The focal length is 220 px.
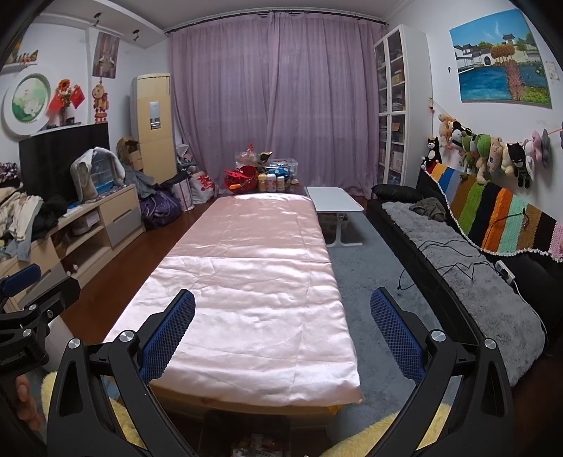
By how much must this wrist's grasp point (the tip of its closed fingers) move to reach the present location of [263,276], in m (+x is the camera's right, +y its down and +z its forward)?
(-0.047, 0.083, 0.432)

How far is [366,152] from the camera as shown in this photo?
233.0 centimetres

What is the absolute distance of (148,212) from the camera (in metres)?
1.750

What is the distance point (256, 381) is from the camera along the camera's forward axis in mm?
293

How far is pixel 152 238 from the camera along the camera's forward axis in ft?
5.472

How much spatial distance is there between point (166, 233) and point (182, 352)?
65.15 inches

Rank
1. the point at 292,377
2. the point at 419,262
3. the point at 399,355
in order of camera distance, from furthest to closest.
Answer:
the point at 419,262 > the point at 292,377 > the point at 399,355

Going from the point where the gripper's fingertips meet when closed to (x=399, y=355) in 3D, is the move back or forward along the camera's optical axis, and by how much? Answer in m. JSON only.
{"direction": "back", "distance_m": 0.055}

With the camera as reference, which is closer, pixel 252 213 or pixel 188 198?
pixel 252 213

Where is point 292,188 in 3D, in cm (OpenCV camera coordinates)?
(7.3, -27.4, 138.1)

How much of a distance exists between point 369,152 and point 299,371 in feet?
8.362

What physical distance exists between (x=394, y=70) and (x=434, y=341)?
248.1 centimetres

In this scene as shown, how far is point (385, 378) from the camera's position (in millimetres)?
572

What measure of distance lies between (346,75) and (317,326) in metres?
2.646

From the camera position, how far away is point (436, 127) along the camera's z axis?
143.3cm

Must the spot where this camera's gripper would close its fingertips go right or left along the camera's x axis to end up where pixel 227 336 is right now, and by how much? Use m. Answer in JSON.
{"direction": "left", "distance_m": 0.107}

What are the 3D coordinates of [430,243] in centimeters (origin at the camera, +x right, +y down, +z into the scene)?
(84.2, 6.8, 100.9)

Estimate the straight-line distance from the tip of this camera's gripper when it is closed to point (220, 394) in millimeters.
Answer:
295

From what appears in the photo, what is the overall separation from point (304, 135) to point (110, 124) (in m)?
2.270

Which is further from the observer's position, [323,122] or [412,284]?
[323,122]

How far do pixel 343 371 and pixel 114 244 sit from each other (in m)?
1.813

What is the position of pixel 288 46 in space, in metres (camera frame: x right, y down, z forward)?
(0.087, -2.154, 1.831)

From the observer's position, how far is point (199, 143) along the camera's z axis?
243.5 centimetres

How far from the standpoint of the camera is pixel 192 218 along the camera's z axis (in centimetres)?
204.2

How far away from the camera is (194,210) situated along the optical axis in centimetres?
227.2

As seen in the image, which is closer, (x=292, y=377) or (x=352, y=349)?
(x=292, y=377)

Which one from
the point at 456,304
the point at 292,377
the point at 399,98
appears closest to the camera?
the point at 292,377
